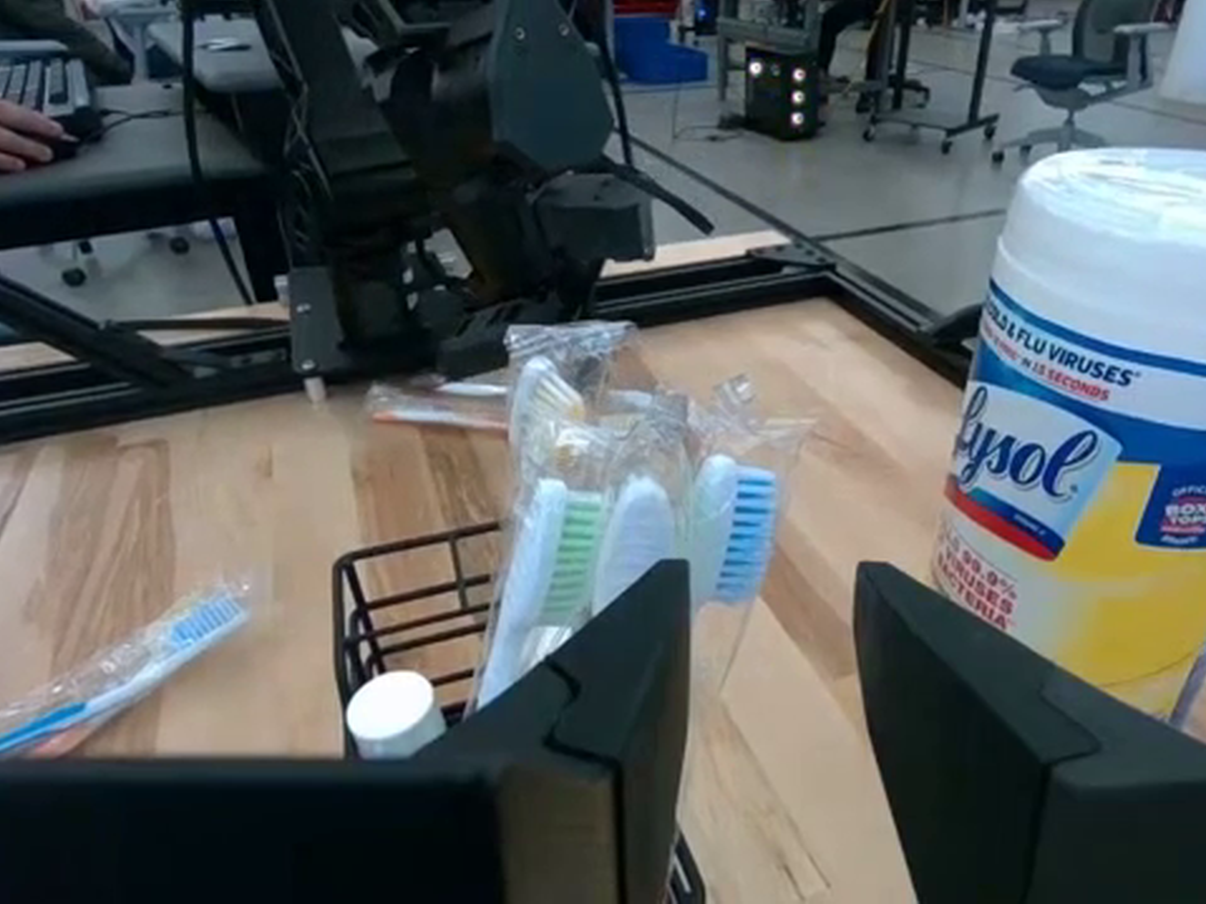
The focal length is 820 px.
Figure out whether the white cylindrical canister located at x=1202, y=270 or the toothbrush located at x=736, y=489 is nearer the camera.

The toothbrush.

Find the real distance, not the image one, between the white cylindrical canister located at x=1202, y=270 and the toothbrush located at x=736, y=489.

Around 14.0 centimeters.

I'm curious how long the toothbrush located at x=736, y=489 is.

Around 2.9 centimeters.

